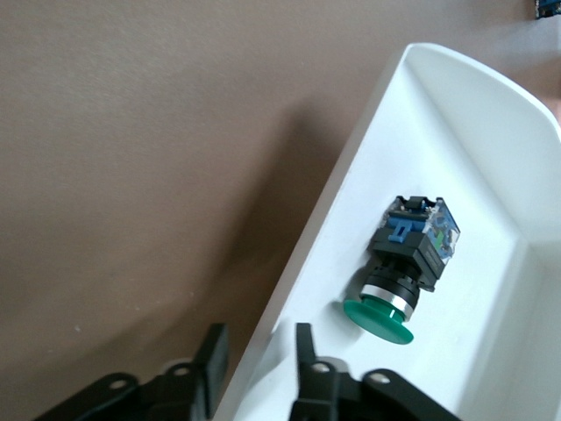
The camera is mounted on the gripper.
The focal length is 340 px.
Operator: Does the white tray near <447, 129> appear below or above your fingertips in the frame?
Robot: In the frame, the white tray near <447, 129> is above the fingertips.
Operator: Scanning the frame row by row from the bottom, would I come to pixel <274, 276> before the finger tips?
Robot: No.
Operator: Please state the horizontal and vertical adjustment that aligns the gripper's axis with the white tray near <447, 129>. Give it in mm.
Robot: 116 millimetres to the right and 112 millimetres up should do it.
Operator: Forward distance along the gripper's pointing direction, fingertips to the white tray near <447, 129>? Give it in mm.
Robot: Close to 63 millimetres.
